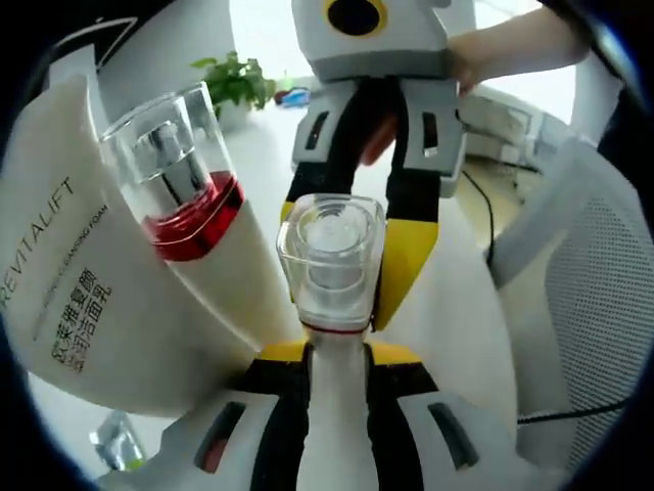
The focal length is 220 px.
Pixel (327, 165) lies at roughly 9.9 cm from the camera.
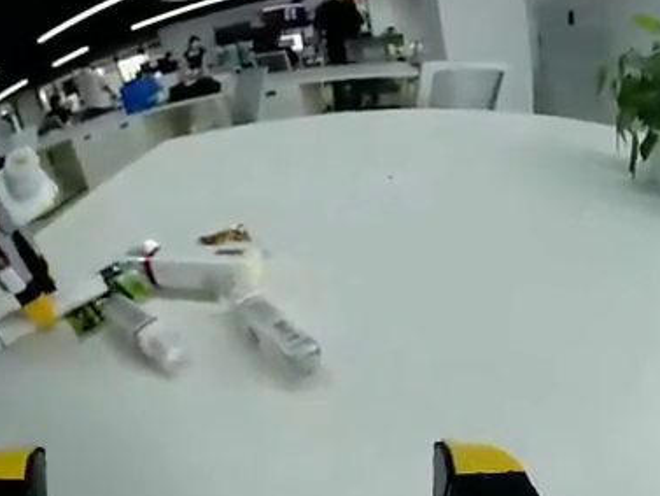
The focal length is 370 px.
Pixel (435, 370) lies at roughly 26.4 cm from the camera.
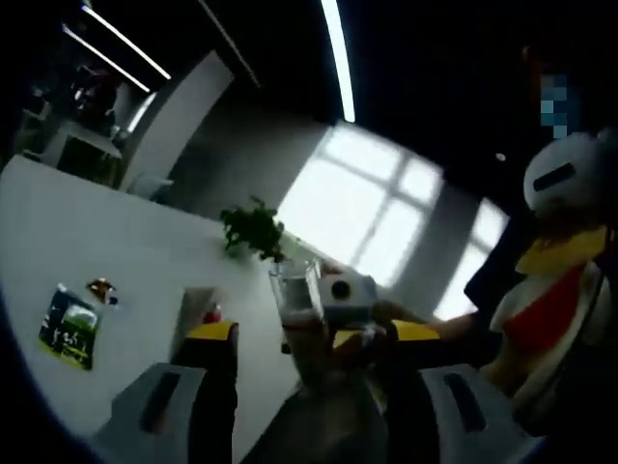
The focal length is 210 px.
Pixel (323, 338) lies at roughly 12.8 cm from the camera.
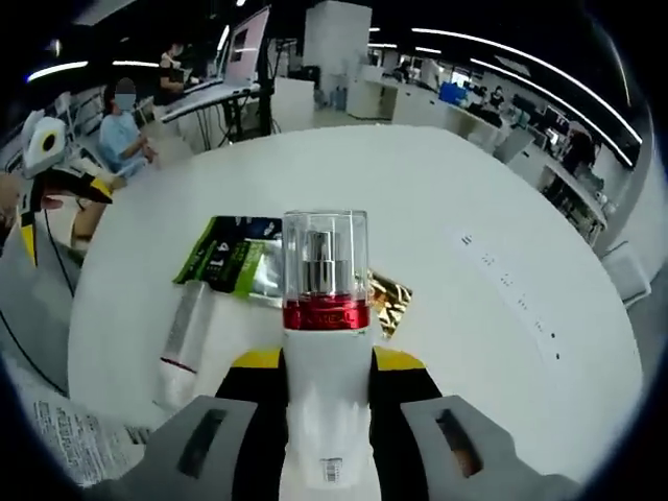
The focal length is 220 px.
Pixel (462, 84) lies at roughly 299.7 cm from the camera.
